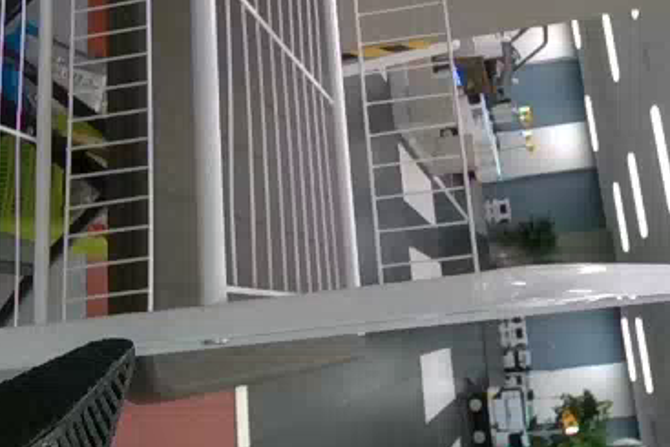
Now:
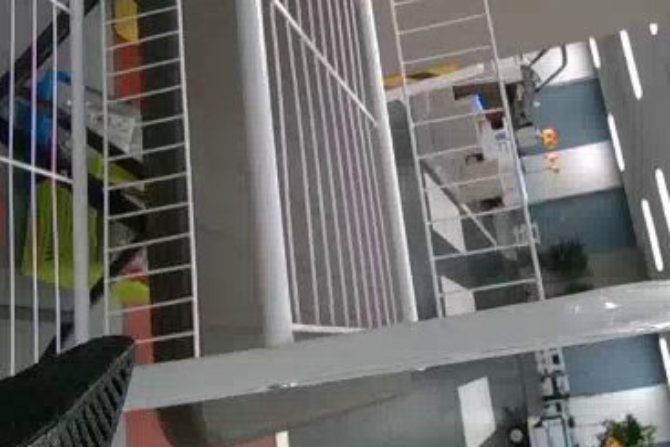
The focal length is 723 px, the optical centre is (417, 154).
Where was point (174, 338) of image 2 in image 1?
[129, 294]
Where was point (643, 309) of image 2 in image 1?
[544, 288]
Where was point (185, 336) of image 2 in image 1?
[139, 293]
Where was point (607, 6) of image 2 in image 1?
out of view
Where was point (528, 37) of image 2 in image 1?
[504, 16]
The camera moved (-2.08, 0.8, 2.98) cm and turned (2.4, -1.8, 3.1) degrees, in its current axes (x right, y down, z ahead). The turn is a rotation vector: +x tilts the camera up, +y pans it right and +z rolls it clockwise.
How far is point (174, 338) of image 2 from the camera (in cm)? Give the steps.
In image 1: (129, 294)
Lens distortion: small
Corrected for the turn = (129, 294) rotated by (-2.4, 1.8, -3.1) degrees = (161, 339)
Shift in x = 161 - 174 = -13 px
Pixels from centre = 161 - 417 = -256 px
Depth = (focal length * move right - pixels from centre * move ahead) / shift = (723 * (-2.08) - (-256) * 2.98) / (-13) = (-1503.84 - (-762.88)) / (-13) = -740.96 / (-13) = 57.0 cm
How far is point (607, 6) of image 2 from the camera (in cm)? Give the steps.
In image 1: out of view, so can't triangulate
Depth by eye ≈ 221.5 cm
